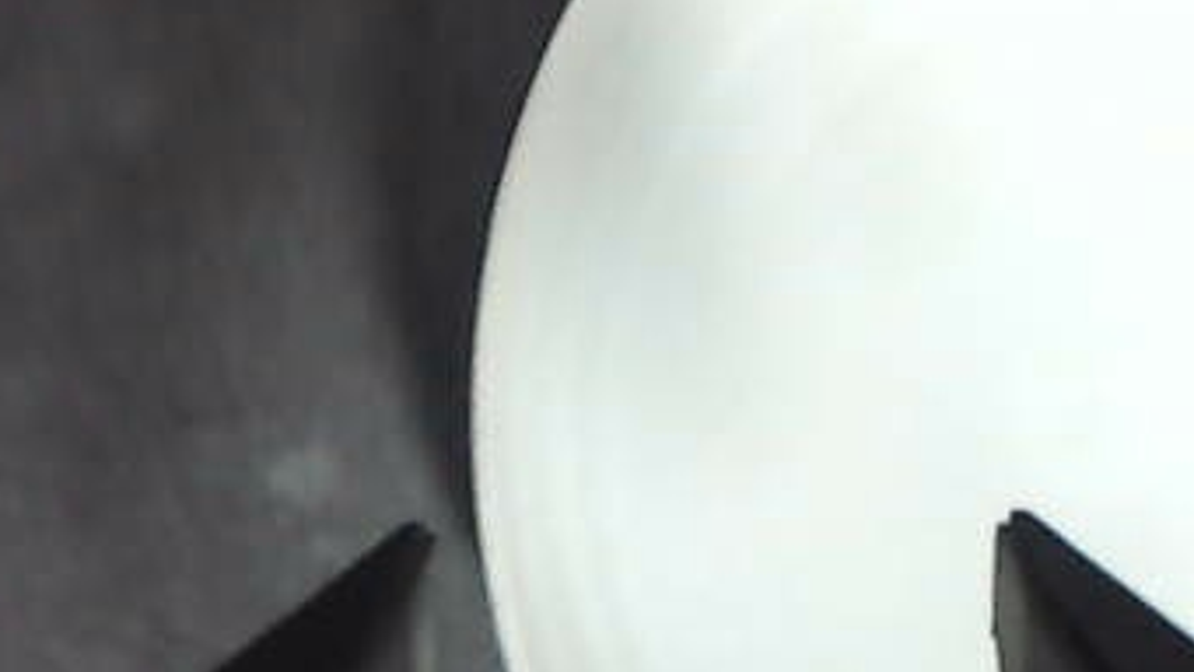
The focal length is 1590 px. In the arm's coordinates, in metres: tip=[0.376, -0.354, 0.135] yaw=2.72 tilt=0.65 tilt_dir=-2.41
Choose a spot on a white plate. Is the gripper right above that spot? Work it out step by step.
White plate: at (1097, 110)
Where the gripper would land: (540, 561)
Gap right in the image ≈ 0.092 m
Gap up in the image ≈ 0.070 m
Image right, in the arm's axes = (cos(yaw), sin(yaw)) = (cos(2.72), sin(2.72)) = (-0.912, 0.409)
Image up, in the arm's axes = (-sin(yaw), cos(yaw)) = (-0.409, -0.912)
Move = gap right × image right + gap up × image up = 0.092 × (-0.912, 0.409) + 0.070 × (-0.409, -0.912) = (-0.113, -0.026) m
Target = tip + move = (0.376, -0.354) + (-0.113, -0.026) = (0.263, -0.380) m
Distance to move = √((-0.113)² + (-0.026)²) = 0.116 m
Lined up (within 0.02 m)? 0.116 ≥ 0.02, so no
